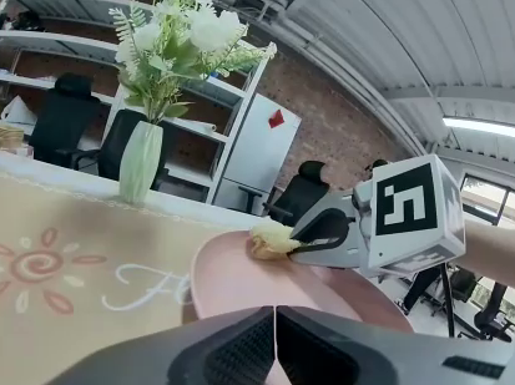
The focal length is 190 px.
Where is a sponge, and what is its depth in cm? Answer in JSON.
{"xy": [269, 238], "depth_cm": 24.7}
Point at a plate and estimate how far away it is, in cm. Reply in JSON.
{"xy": [235, 278], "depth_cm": 19.4}
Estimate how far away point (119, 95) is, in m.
1.08
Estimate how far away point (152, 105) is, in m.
0.22
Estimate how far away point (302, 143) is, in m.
2.54
